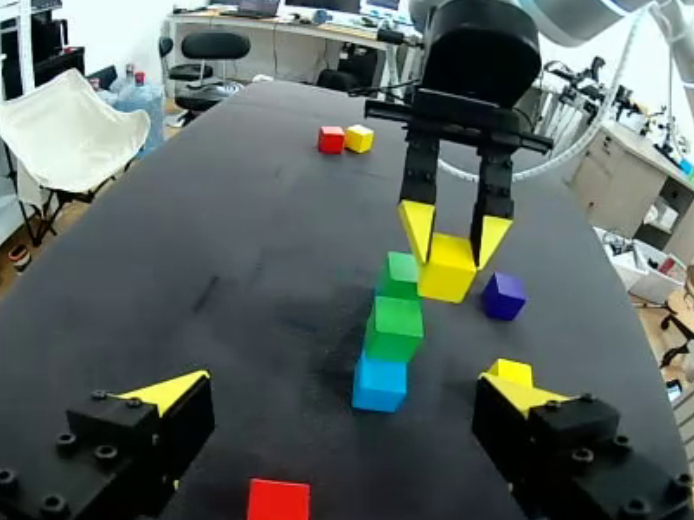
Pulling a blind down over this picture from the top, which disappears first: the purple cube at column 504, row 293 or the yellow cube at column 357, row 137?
the yellow cube
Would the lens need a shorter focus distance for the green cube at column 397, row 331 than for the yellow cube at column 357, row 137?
yes
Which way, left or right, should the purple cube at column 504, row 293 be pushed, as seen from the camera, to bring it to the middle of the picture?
left
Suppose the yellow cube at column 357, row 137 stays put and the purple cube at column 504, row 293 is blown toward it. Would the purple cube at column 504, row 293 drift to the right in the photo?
no
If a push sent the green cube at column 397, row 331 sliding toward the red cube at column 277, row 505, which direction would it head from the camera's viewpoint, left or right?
left
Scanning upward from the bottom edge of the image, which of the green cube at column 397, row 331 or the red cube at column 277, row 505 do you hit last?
the green cube
